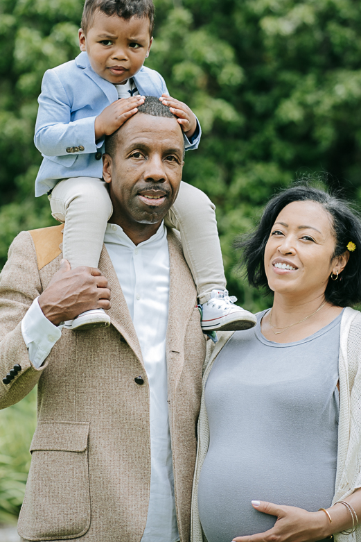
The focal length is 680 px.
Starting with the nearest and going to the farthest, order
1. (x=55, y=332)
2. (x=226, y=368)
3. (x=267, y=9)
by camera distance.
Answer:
(x=55, y=332) → (x=226, y=368) → (x=267, y=9)

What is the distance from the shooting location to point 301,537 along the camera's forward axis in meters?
2.39

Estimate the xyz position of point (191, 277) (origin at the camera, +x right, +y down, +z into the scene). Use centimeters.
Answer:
(5, 3, 291)

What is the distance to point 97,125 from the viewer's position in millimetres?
2611

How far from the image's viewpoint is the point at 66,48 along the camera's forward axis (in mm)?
9056

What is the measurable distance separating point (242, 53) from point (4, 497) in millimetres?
7241

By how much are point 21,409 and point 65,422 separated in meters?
6.12

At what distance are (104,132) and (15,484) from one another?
5479 mm

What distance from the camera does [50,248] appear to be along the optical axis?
2.71m

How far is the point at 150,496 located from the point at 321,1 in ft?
28.1

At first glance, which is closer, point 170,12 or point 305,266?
point 305,266

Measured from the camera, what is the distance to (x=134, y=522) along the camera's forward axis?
2.43 m

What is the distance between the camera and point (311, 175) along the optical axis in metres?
3.34

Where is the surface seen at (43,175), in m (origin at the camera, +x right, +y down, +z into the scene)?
(-0.55, -0.38, 2.76)

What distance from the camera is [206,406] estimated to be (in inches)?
107

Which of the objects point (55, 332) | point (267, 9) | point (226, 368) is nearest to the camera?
point (55, 332)

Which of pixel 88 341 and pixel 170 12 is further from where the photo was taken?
pixel 170 12

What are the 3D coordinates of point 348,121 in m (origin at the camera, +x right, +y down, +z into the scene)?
(2.47, -2.20, 10.10)

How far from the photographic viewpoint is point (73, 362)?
254cm

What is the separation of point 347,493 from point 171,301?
0.97 m

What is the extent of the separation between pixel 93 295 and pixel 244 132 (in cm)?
846

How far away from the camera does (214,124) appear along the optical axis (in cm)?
1016
